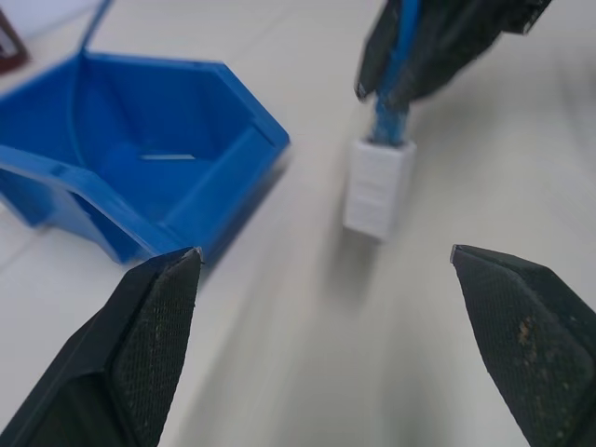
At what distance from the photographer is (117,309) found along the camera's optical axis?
0.067 meters

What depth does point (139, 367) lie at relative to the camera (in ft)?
0.209

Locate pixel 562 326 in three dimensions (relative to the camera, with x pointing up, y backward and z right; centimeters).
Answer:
(-1.7, -6.1, 4.5)

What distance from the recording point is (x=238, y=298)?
19.5 centimetres

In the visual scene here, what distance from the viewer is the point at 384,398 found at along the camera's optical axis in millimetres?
150

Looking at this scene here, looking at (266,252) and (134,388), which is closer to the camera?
(134,388)

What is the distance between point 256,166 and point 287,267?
6.5cm

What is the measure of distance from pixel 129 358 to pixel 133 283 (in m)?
0.018

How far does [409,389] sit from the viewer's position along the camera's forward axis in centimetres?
14.9

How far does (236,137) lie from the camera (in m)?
0.245

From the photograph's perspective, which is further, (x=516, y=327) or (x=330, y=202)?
(x=330, y=202)

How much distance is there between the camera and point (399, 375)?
0.504 ft

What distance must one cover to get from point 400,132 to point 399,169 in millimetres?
14

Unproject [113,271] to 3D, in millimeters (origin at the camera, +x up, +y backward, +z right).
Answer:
(-28, -216, -109)

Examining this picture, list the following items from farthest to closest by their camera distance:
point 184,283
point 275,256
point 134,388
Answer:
point 275,256, point 184,283, point 134,388

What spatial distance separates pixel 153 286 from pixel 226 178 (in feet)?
0.463

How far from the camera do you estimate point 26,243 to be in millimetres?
240

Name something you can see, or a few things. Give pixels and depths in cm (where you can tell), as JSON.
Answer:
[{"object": "light-blue cable", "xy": [395, 57]}, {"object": "white coupler", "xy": [378, 186], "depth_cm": 13.9}]
